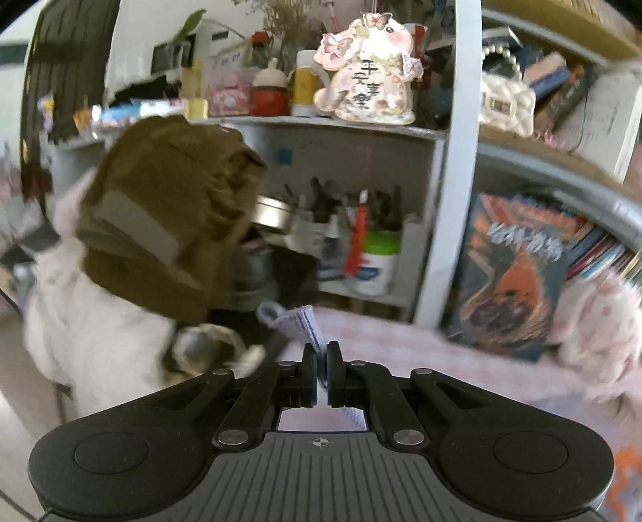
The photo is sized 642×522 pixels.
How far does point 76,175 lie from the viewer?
2.534ft

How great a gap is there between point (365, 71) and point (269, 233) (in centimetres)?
32.3

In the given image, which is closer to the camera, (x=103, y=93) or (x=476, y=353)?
(x=476, y=353)

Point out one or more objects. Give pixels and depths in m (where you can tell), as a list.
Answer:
- pink plush toy (598, 321)
- pink checked tablecloth (401, 349): 0.408 m
- olive garment (169, 217): 0.288 m

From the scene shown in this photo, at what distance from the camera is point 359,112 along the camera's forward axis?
0.36 m

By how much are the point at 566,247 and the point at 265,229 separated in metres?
0.50

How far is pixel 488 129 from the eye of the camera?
34.3 centimetres

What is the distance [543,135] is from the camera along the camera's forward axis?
0.32 metres

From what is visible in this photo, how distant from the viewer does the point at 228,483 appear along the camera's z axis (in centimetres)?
4.4

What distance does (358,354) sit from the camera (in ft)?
1.29

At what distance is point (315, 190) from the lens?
60.2cm

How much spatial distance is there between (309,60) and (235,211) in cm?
29.3

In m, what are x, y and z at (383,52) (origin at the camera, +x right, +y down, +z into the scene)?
(0.085, -0.312, 0.325)

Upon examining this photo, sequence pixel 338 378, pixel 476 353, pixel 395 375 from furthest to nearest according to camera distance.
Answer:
pixel 476 353
pixel 395 375
pixel 338 378

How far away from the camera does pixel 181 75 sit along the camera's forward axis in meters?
0.64

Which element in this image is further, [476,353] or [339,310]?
[339,310]

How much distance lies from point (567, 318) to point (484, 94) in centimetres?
36.9

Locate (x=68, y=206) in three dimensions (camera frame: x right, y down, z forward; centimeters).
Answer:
(-35.4, -9.9, 29.8)
